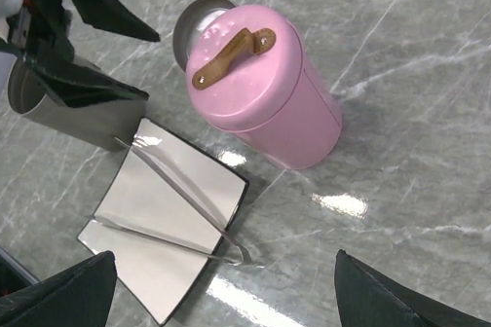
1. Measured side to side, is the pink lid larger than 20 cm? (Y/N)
N
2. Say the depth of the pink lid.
Depth: 30.6 cm.
